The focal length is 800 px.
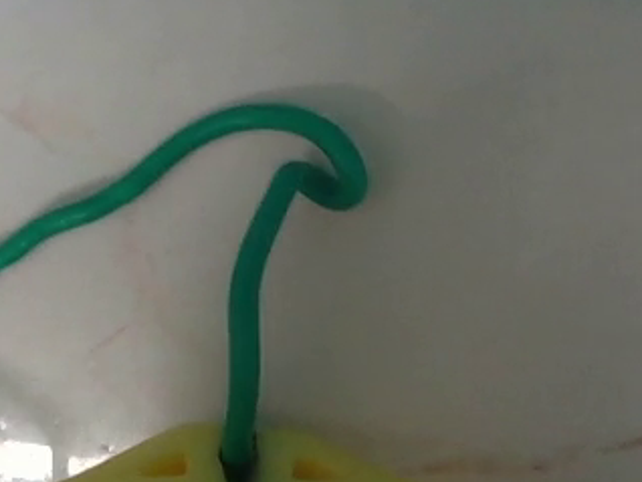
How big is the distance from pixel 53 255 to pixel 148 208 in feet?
0.04

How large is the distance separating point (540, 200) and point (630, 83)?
15mm

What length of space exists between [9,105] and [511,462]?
0.07 metres

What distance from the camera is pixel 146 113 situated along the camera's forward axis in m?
0.09

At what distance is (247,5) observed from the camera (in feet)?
0.29

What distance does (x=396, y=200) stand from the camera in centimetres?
9.0

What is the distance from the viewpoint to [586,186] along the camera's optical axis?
0.09m

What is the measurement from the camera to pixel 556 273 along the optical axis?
9.0cm

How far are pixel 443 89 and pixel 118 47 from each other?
3.7 cm

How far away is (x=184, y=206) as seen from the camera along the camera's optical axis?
0.09m

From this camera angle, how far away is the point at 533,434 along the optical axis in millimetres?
94

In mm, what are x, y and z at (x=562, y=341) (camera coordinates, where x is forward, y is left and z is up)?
(91, -26, -11)

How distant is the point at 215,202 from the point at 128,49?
2.1 cm

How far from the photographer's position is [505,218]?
0.293 ft

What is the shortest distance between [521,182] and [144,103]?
43 millimetres

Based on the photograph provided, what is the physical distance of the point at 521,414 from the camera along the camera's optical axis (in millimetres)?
93

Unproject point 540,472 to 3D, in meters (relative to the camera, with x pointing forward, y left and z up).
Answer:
(0.094, -0.024, -0.026)

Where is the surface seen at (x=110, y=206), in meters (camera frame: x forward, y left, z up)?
(0.092, 0.025, 0.004)
